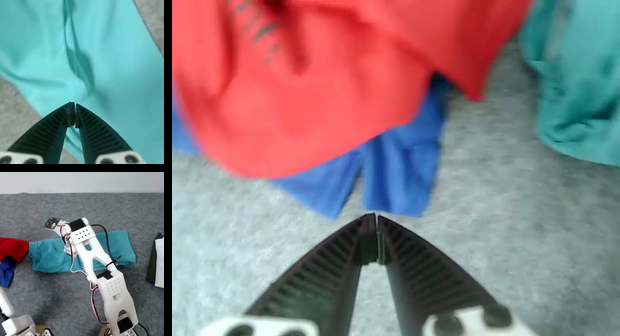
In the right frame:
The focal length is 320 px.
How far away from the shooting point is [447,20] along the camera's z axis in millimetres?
160

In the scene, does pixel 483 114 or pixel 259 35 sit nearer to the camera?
pixel 259 35

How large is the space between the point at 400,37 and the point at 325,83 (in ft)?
0.136

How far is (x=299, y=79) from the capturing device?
14.4cm

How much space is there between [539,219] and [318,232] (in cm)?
16.3

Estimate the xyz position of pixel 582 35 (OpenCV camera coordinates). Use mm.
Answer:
(102, -73, 173)

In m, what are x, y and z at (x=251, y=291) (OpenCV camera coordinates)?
(-0.117, 0.101, 0.260)

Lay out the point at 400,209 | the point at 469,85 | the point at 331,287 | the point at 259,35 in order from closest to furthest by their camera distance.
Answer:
the point at 331,287 < the point at 259,35 < the point at 469,85 < the point at 400,209

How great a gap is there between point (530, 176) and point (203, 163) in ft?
0.790

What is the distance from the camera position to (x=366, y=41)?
147mm

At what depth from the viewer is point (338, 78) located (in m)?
0.146

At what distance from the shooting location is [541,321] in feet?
0.782

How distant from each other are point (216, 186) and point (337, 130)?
0.472 feet

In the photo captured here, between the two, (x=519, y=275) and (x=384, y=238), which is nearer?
(x=384, y=238)

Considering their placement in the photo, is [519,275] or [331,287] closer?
[331,287]

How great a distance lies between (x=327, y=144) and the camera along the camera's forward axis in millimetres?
163

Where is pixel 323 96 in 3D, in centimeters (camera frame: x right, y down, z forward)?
(-3.3, -3.4, 14.8)

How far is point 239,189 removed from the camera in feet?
0.796

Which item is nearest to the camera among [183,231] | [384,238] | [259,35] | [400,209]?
[384,238]

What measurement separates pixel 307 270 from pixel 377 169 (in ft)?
0.337

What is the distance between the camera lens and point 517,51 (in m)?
0.205

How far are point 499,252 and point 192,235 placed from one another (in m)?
0.241

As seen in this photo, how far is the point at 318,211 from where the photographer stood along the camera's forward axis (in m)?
0.209
